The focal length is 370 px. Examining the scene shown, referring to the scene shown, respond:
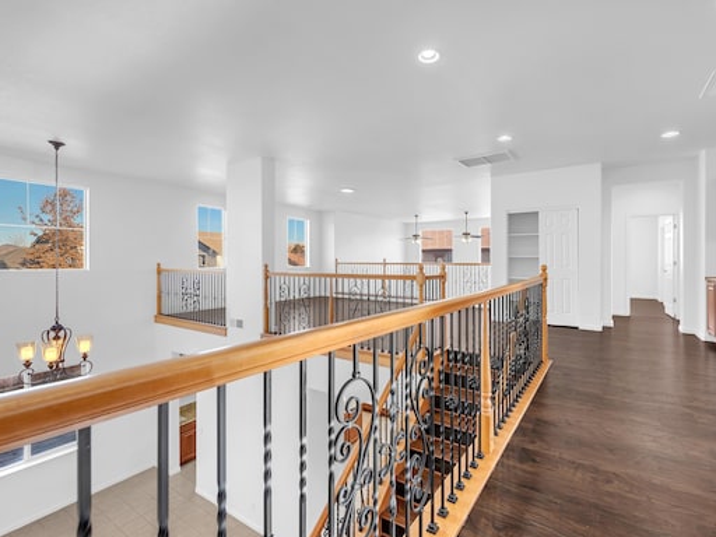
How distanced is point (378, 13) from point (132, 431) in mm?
7577

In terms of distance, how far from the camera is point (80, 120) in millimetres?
4221

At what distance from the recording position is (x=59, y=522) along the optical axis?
5.88 m

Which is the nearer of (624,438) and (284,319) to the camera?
(624,438)

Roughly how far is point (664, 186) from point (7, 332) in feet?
35.2

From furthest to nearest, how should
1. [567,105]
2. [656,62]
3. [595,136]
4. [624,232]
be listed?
1. [624,232]
2. [595,136]
3. [567,105]
4. [656,62]

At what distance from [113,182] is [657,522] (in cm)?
795

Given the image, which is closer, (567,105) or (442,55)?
(442,55)

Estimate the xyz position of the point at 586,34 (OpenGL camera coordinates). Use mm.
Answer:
(1597, 1630, -2487)

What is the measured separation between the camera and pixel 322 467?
6254 mm

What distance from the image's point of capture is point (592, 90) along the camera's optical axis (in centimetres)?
327

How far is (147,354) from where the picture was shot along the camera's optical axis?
7186 millimetres

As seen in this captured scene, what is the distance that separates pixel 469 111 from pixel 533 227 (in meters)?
3.68

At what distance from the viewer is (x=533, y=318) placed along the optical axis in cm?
371

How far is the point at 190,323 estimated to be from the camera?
21.8 feet

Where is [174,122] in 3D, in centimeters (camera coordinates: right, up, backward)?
(-200, 161, -423)

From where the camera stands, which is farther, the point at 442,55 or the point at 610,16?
the point at 442,55

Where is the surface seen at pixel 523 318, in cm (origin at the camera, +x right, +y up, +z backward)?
(149, -44, -326)

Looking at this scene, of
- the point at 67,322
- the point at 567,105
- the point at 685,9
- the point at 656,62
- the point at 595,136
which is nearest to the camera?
the point at 685,9

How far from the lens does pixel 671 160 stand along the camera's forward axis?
5.51 meters

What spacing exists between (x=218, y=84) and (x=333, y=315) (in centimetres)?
311

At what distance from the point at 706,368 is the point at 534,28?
3977mm

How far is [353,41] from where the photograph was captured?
105 inches
